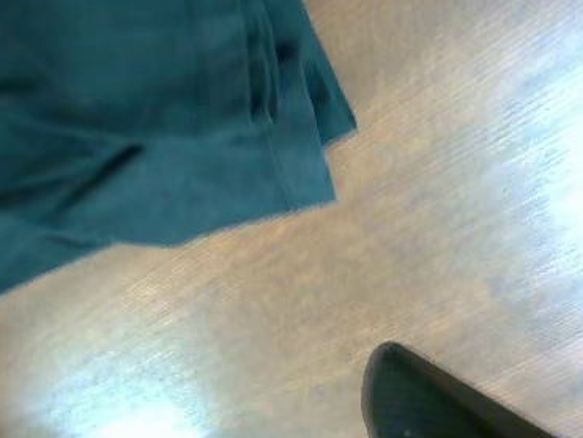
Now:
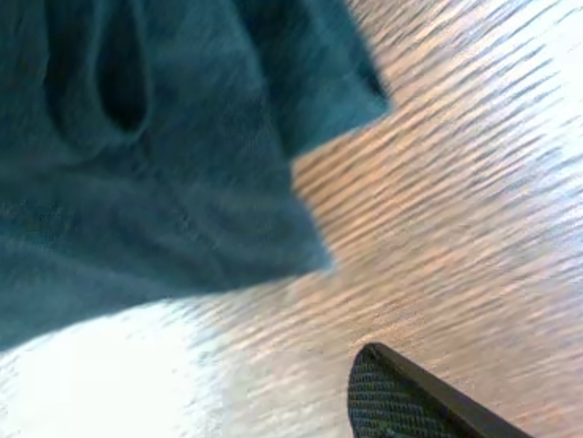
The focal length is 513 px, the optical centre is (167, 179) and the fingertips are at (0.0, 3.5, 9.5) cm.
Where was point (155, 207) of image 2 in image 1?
[268, 165]
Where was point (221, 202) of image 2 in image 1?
[299, 163]
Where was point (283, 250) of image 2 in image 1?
[320, 190]
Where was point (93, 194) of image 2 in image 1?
[240, 159]
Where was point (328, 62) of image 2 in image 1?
[335, 108]
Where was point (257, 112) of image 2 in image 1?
[310, 124]
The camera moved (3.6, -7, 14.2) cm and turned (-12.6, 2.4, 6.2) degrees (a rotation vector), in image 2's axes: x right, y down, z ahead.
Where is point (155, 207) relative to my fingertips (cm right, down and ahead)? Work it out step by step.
Match in image 1: (268, 165)
Lens distortion: small
Without the rotation = (268, 165) rotated by (12.6, -2.4, -6.2) degrees = (240, 40)
Disparity in y = 40 - 207 = -167 px
Pixels from centre = 40 - 179 = -139 px
Depth = (focal length * move down - pixels from centre * move ahead) / disparity = (513 * (-7) - (-139) * 14.2) / (-167) = (-3591 - (-1973.8)) / (-167) = -1617.2 / (-167) = 9.7 cm
Right of the camera = (x - centre x) * depth / focal length = (155 - 167) * 9.7 / 513 = -0.2 cm
Down from the camera = (y - centre y) * depth / focal length = (207 - 179) * 9.7 / 513 = 0.5 cm
From the fingertips = (right, down, depth) - fingertips = (-0.2, 0.5, 9.7) - (0.0, 3.5, 9.5) = (-0.2, -3.0, 0.2) cm
Is that point where the fingertips would close? no
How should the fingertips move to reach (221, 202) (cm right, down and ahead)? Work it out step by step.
Match in image 1: (299, 163)
Lens distortion: small
Without the rotation = (299, 163) rotated by (12.6, -2.4, -6.2) degrees = (272, 35)
Disparity in y = 35 - 202 = -167 px
Pixels from centre = 35 - 179 = -144 px
Depth = (focal length * move down - pixels from centre * move ahead) / disparity = (513 * (-7) - (-144) * 14.2) / (-167) = (-3591 - (-2044.8)) / (-167) = -1546.2 / (-167) = 9.3 cm
Right of the camera = (x - centre x) * depth / focal length = (221 - 167) * 9.3 / 513 = 1.0 cm
Down from the camera = (y - centre y) * depth / focal length = (202 - 179) * 9.3 / 513 = 0.4 cm
From the fingertips = (right, down, depth) - fingertips = (1.0, 0.4, 9.3) - (0.0, 3.5, 9.5) = (1.0, -3.1, -0.2) cm
Is that point where the fingertips would close? no
